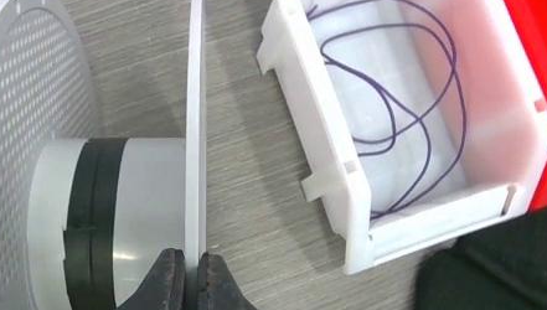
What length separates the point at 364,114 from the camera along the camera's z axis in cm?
37.4

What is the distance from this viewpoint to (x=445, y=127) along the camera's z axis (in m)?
0.384

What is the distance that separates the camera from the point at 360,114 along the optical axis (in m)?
0.373

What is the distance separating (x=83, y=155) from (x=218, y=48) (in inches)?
7.80

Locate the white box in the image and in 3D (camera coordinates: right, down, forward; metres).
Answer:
(316, 170), at (0.024, 0.010, 0.321)

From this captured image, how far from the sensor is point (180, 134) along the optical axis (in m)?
0.348

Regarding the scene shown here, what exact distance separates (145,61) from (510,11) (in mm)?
216

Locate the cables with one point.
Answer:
[397,108]

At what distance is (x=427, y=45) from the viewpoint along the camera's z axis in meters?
0.381

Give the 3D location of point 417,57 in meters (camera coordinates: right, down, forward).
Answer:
(0.096, -0.065, 0.391)

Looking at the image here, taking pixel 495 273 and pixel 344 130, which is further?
pixel 495 273

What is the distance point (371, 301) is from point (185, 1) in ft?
0.769

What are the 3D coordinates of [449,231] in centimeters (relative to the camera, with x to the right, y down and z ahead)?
(10.3, 4.6, 33.4)

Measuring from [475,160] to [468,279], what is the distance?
0.076m

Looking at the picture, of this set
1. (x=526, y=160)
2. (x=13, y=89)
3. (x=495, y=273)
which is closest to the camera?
(x=13, y=89)

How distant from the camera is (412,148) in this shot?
1.231 ft

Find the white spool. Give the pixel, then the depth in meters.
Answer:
(6, 151), 0.162 meters

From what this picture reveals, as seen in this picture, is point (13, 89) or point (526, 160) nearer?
point (13, 89)

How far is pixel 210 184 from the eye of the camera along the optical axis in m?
0.345

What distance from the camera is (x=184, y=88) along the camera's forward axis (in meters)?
0.355
